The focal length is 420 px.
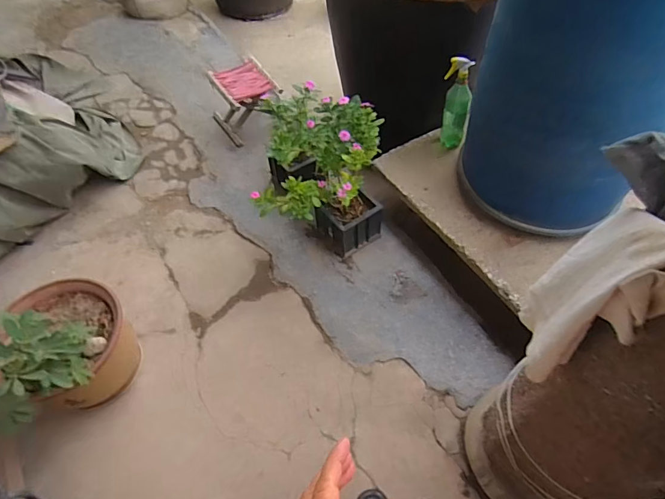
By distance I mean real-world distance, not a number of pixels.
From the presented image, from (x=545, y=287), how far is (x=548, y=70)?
21.26 inches

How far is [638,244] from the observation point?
42.5cm

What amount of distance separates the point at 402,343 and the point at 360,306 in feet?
0.622

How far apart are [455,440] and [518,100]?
0.927 meters

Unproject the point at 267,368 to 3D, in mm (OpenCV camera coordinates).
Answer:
(-196, 370, 1325)

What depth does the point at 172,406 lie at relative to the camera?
1268 mm

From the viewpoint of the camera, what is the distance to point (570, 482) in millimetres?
724

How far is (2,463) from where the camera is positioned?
1146mm

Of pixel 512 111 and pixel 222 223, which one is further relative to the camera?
pixel 222 223

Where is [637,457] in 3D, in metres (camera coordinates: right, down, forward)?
(0.432, 0.294, 0.558)

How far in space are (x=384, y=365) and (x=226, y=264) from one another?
674mm

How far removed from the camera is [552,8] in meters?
0.819

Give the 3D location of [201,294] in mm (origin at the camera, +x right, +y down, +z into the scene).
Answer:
(-443, 156, 1487)

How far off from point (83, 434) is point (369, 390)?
0.806 m

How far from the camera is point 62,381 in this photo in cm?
98.7

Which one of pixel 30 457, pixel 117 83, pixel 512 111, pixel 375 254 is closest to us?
pixel 512 111

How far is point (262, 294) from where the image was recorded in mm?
1468

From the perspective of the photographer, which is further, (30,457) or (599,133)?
(30,457)

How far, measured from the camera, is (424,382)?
1.285m

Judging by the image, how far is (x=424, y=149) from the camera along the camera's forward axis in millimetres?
1538

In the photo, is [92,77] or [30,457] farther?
[92,77]

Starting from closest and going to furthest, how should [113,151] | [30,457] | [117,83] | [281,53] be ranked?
[30,457]
[113,151]
[117,83]
[281,53]

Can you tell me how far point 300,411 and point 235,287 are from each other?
0.490 meters
